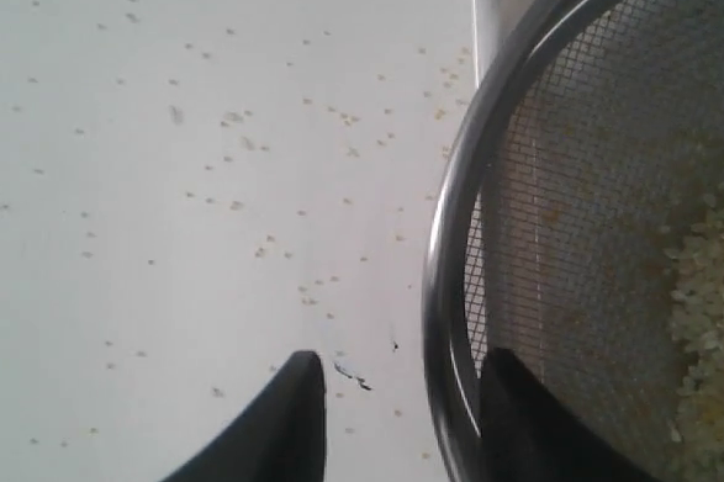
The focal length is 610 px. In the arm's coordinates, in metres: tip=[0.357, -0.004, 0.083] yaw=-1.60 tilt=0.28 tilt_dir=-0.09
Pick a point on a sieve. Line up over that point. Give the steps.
Sieve: at (634, 94)
Going straight down, the gripper lands at: (394, 317)
Error right in the picture: about 0.070 m
Error up in the picture: about 0.067 m
Picture right, in the arm's axes = (cos(yaw), sin(yaw)) = (cos(-1.60), sin(-1.60)) = (-0.029, -1.000)
Picture up, in the arm's axes = (-sin(yaw), cos(yaw)) = (1.000, -0.029)
Move = error right * picture right + error up * picture up = 0.070 * (-0.029, -1.000) + 0.067 * (1.000, -0.029) = (0.065, -0.072) m
New position = tip + move = (0.357, -0.004) + (0.065, -0.072) = (0.422, -0.076) m
Distance to move = sqrt(0.065^2 + (-0.072)^2) = 0.097 m
Already lined up (within 0.02 m)? 0.097 >= 0.02, so no
